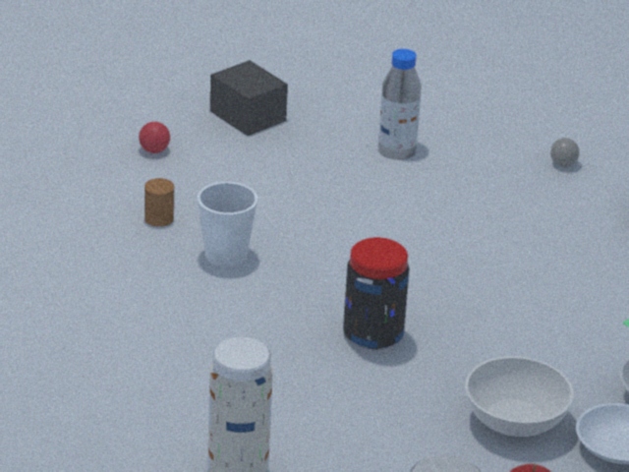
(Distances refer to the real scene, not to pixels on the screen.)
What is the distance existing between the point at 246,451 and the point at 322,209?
1.748 ft

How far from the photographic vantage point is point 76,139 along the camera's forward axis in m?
2.790

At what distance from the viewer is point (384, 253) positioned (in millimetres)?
2410

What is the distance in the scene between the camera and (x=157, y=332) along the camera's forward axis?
2456 millimetres

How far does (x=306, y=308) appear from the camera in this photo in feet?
8.227

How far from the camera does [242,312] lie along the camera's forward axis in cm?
249.6

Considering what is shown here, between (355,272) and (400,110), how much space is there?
39.5 centimetres

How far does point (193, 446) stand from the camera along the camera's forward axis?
229.3cm

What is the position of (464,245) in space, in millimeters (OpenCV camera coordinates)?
(178, 11, 2629)

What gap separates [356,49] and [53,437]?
0.916 meters

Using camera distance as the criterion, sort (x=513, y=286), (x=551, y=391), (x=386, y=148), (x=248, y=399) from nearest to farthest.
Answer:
(x=248, y=399), (x=551, y=391), (x=513, y=286), (x=386, y=148)

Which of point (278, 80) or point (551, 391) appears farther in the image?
point (278, 80)

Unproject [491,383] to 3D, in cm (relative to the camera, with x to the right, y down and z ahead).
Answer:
(19.0, 15.8, 237.6)

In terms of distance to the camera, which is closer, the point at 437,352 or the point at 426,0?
the point at 437,352

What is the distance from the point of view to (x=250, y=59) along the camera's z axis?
2.981 m

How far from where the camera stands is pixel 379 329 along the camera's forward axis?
95.53 inches

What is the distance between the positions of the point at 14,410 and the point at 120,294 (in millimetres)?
238
